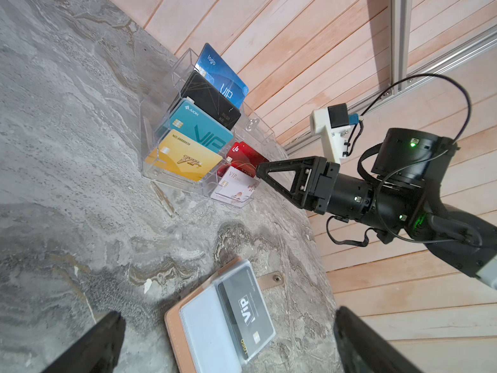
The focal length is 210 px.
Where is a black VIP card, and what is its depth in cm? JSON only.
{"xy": [198, 89], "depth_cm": 23.1}
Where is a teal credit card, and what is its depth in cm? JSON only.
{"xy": [190, 120], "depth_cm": 23.5}
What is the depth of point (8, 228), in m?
0.144
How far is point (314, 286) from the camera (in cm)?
55.2
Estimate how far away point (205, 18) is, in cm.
40.2
